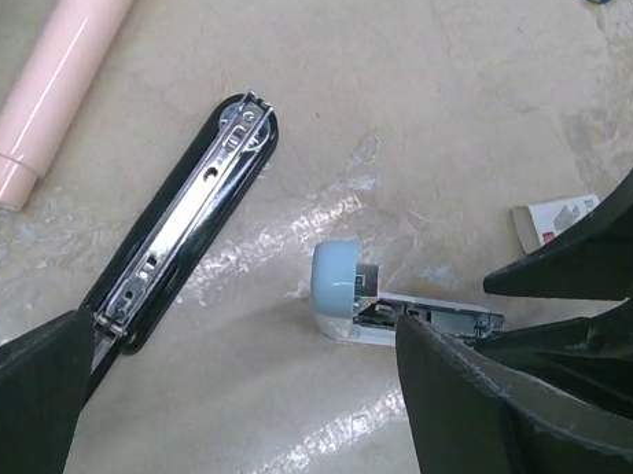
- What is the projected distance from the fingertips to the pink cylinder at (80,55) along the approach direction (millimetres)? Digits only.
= 168
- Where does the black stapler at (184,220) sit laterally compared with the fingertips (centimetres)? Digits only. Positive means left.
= 3.5
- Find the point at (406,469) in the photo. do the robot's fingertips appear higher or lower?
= higher
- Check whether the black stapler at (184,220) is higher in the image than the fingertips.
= yes
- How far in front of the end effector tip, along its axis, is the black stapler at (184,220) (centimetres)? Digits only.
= 10.2
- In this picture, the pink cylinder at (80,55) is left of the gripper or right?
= left
